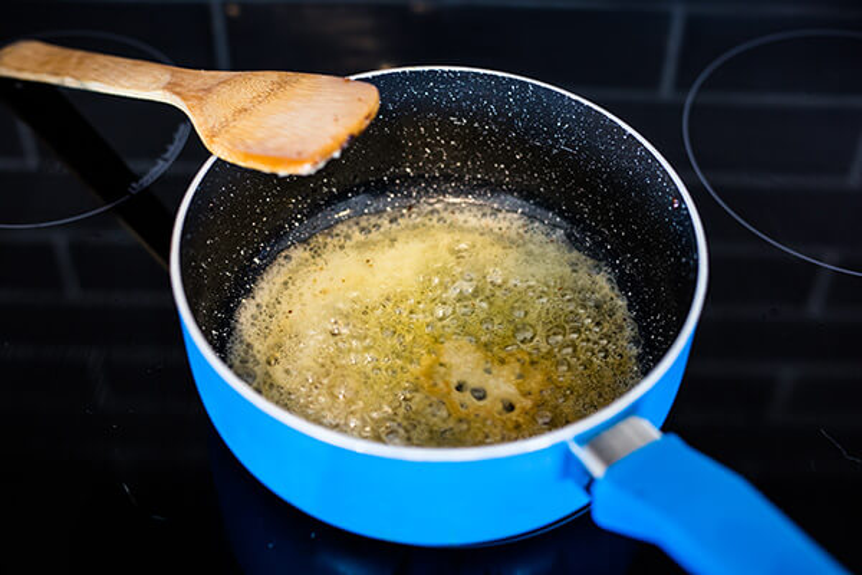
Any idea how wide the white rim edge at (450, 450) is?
144 mm

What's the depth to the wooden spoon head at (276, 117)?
474 mm

